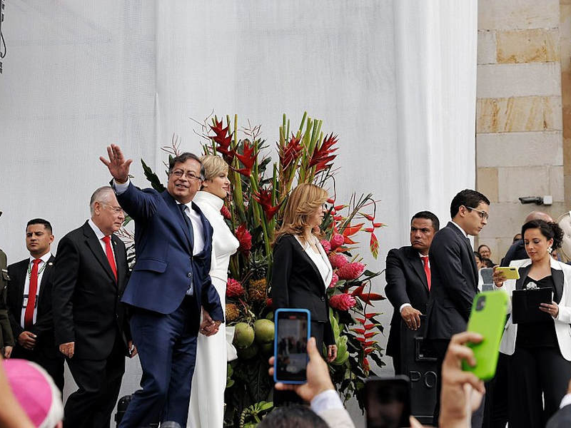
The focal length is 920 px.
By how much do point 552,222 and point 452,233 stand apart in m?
0.96

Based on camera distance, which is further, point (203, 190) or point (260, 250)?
point (260, 250)

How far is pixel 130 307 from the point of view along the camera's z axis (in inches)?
177

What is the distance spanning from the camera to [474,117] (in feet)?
24.0

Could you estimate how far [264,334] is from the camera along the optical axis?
555 cm

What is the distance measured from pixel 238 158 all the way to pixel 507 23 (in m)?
5.67

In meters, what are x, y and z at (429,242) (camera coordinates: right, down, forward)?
(0.94, 0.19, 6.03)

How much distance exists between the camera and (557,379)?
4939 mm

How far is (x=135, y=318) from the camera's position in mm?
4460

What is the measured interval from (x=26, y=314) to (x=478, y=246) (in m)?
5.68

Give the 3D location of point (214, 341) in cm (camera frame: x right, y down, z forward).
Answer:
(-39, 70, 503)

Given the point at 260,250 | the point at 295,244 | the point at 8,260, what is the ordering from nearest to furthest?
the point at 295,244 → the point at 260,250 → the point at 8,260

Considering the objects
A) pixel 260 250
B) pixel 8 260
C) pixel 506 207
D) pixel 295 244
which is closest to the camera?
pixel 295 244

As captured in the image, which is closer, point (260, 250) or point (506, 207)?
point (260, 250)

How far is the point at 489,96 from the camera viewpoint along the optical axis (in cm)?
1059

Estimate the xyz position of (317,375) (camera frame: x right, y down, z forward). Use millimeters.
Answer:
(71, 359, 2041)

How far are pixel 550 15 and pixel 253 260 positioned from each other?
626 cm

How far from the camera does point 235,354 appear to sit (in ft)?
17.7

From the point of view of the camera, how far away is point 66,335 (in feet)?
17.3

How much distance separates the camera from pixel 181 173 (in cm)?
460

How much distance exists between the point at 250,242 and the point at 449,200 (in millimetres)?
1758

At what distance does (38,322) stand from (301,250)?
6.34 ft
